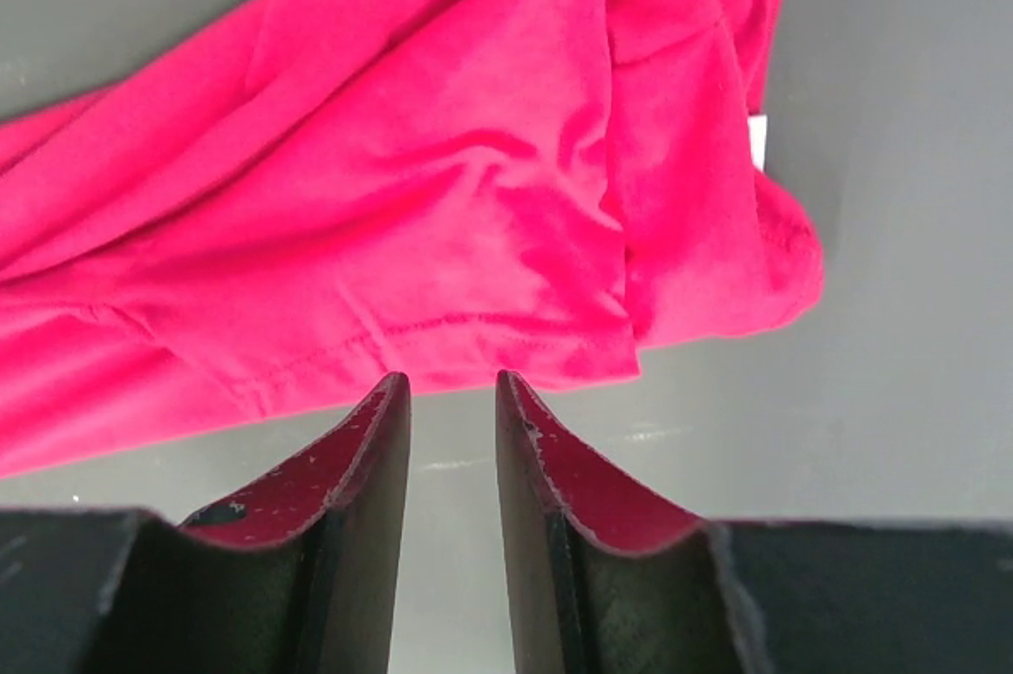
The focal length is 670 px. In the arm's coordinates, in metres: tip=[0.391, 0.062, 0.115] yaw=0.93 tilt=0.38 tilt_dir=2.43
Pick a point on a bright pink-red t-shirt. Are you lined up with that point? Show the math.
Bright pink-red t-shirt: at (436, 186)
Going straight down, the gripper lands at: (448, 237)
Gap right in the picture ≈ -0.003 m
Gap up in the picture ≈ 0.018 m
Picture right, in the arm's axes = (cos(yaw), sin(yaw)) = (cos(0.93), sin(0.93)) = (0.598, 0.802)
Picture up, in the arm's axes = (-sin(yaw), cos(yaw)) = (-0.802, 0.598)
Move = gap right · picture right + gap up · picture up = -0.003 · (0.598, 0.802) + 0.018 · (-0.802, 0.598) = (-0.016, 0.008) m
Goal = tip + move = (0.391, 0.062) + (-0.016, 0.008) = (0.375, 0.070) m
Length of the move = √((-0.016)² + 0.008²) = 0.018 m
Lined up (within 0.02 m)? 0.018 < 0.02, so yes
